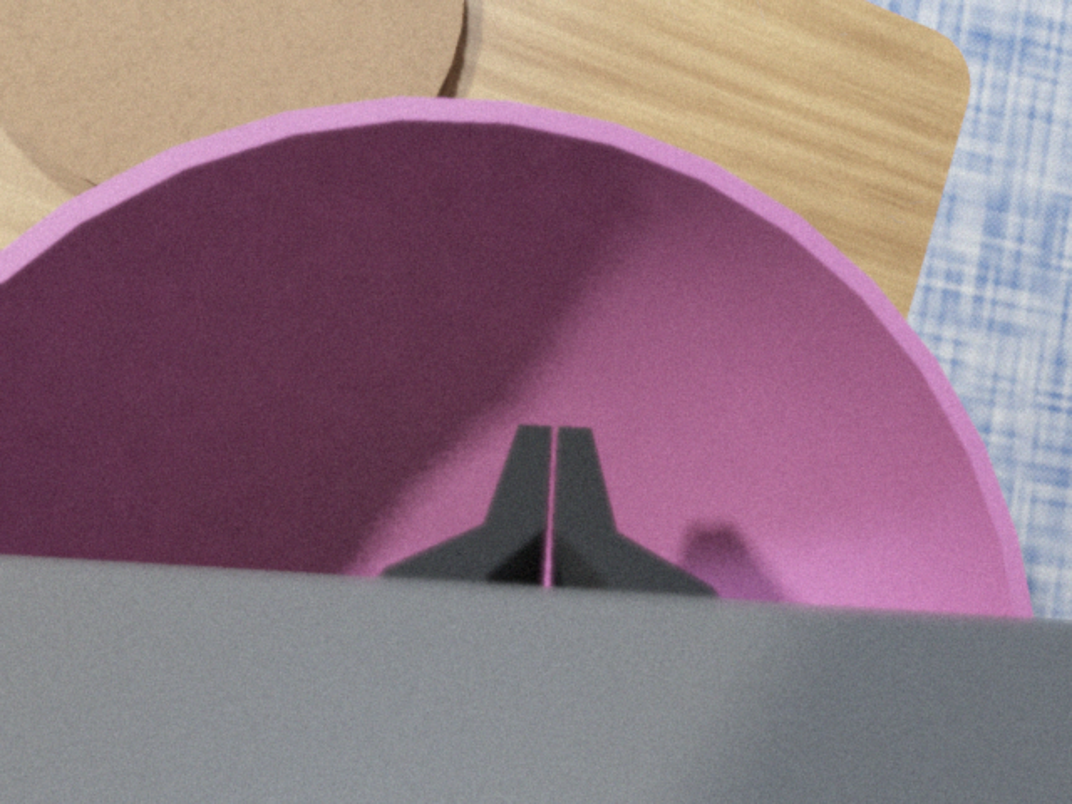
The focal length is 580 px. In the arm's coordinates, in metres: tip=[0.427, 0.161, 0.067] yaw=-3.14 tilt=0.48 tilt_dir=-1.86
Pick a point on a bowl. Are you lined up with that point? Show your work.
Bowl: at (454, 310)
Going straight down, the gripper lands at: (527, 461)
Error right in the picture: about -0.017 m
Error up in the picture: about 0.029 m
Picture right, in the arm's axes = (cos(yaw), sin(yaw)) = (cos(-3.14), sin(-3.14)) = (-1.000, -0.002)
Picture up, in the arm's axes = (-sin(yaw), cos(yaw)) = (0.002, -1.000)
Move = error right * picture right + error up * picture up = -0.017 * (-1.000, -0.002) + 0.029 * (0.002, -1.000) = (0.017, -0.029) m
Goal = tip + move = (0.427, 0.161) + (0.017, -0.029) = (0.444, 0.132) m
Length of the move = sqrt(0.017^2 + (-0.029)^2) = 0.034 m
Lined up (within 0.02 m)? 0.034 >= 0.02, so no
